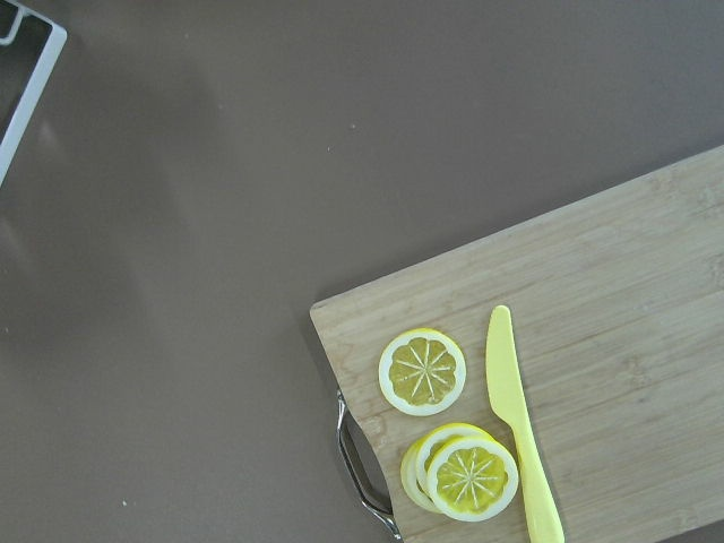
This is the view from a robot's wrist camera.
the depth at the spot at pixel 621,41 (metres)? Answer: The distance from the camera to the spot at pixel 621,41 is 0.345 m.
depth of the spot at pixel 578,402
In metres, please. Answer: The estimated depth of the spot at pixel 578,402 from the camera is 0.348 m.
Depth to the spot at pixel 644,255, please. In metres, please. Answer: The spot at pixel 644,255 sits 0.339 m from the camera.
